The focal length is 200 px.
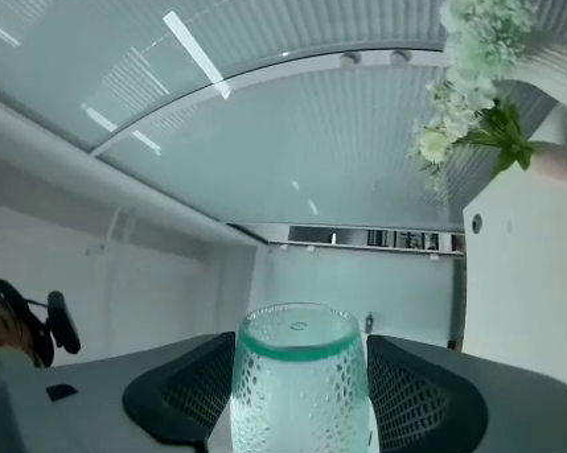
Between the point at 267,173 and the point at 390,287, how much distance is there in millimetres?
1785

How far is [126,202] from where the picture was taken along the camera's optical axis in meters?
1.514

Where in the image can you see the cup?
[299,408]

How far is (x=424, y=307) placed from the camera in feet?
5.488

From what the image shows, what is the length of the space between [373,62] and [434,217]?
36.94 inches

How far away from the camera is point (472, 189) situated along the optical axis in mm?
597

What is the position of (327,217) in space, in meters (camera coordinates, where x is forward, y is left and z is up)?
(1.237, -0.273, 0.059)

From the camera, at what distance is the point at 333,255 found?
7.151ft

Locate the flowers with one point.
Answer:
[477, 70]

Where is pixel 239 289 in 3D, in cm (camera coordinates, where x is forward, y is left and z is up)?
(252.3, 57.7, -82.4)

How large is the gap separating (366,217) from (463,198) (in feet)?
1.753

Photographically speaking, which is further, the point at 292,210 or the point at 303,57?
the point at 292,210

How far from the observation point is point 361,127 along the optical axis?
1.614 ft

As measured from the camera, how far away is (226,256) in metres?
2.762

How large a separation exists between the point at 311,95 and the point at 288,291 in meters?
2.112

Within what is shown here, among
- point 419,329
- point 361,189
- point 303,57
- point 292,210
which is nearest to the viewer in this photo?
point 303,57

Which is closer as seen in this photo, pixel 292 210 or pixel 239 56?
pixel 239 56

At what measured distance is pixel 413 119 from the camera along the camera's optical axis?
0.414m

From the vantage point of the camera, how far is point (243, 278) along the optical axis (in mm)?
2551
